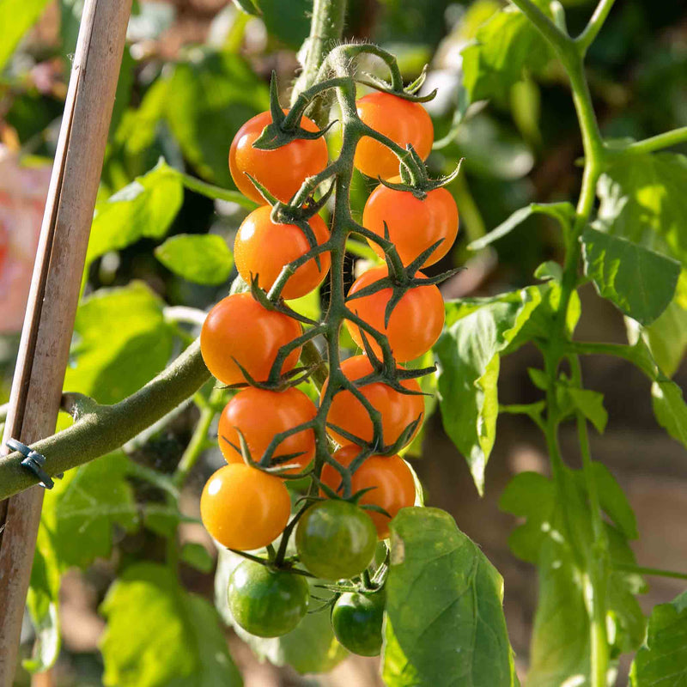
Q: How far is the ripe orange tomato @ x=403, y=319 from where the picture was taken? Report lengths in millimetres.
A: That's 347 mm.
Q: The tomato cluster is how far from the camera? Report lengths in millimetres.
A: The camera is 335 mm from the tomato cluster.
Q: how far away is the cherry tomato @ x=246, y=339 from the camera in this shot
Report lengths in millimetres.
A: Roughly 337 mm from the viewpoint.
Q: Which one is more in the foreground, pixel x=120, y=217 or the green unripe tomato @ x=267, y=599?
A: The green unripe tomato @ x=267, y=599.
